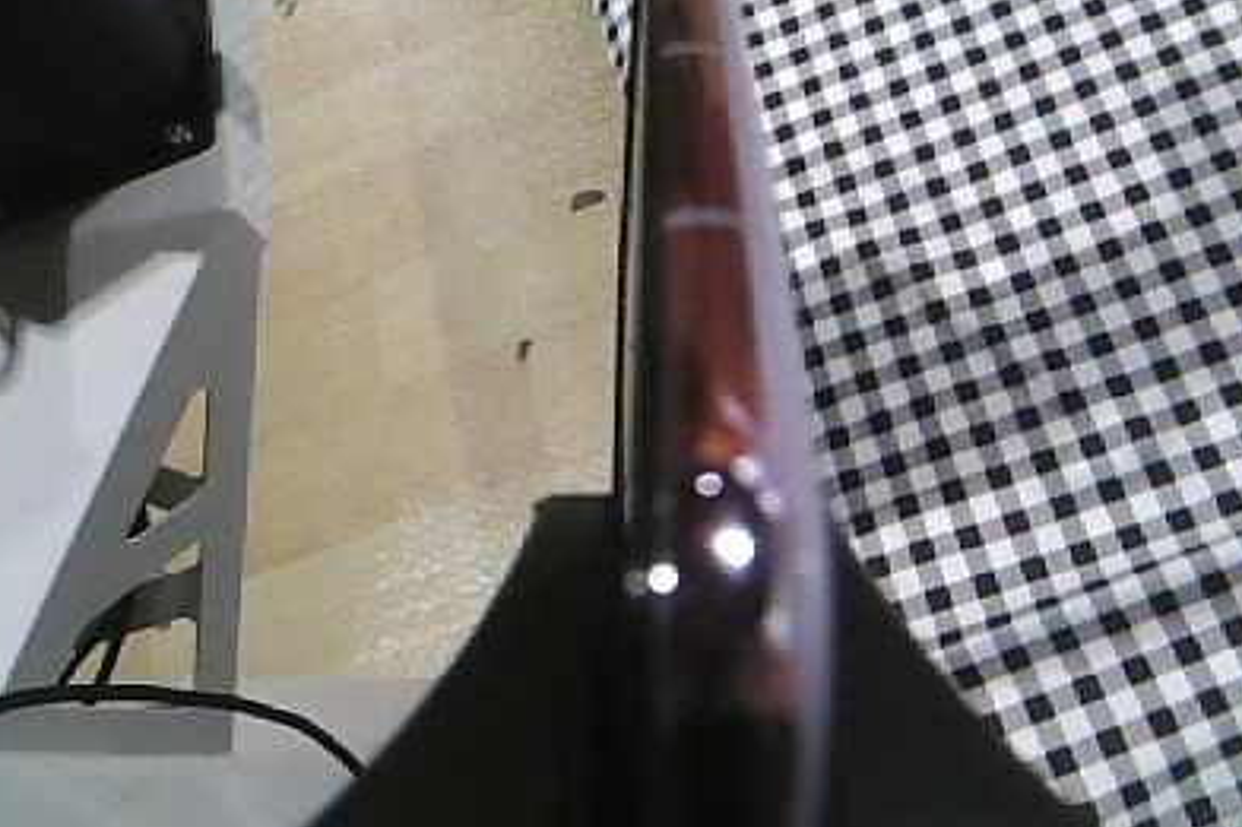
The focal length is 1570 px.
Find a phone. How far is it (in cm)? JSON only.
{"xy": [685, 144], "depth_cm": 10.7}
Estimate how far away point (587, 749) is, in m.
0.083
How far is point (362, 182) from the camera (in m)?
1.507
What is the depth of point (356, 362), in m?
1.407
